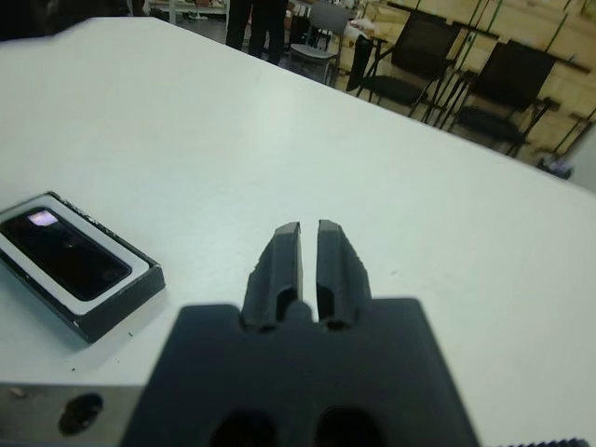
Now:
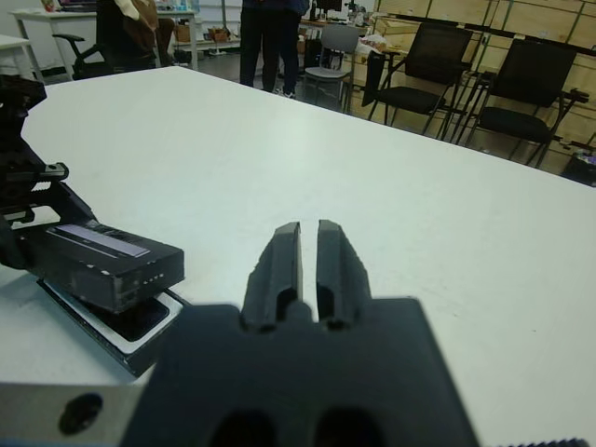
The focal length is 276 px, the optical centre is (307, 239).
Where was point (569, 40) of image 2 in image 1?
[548, 49]
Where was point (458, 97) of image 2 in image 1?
[440, 93]
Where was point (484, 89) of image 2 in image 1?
[465, 88]
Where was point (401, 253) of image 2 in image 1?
[388, 231]
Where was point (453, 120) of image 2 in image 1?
[432, 115]
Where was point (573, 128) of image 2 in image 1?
[542, 136]
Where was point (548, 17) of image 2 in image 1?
[533, 23]
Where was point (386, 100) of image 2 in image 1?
[370, 87]
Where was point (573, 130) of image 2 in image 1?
[541, 138]
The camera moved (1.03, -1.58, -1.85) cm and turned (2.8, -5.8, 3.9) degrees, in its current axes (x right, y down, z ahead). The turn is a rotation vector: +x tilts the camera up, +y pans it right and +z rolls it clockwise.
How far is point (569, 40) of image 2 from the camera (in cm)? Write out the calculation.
Same point in image 1: (548, 49)
Lens distortion: too large to triangulate
Estimated depth ~ 168.5 cm
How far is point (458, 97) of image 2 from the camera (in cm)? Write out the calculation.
Same point in image 1: (440, 93)
Lens distortion: small
Without the rotation = (440, 93) rotated by (-2.8, 5.8, -3.9) degrees = (462, 93)
Parallax in x = 462 - 458 = 4 px, too small to triangulate
Estimated depth ~ 206.6 cm
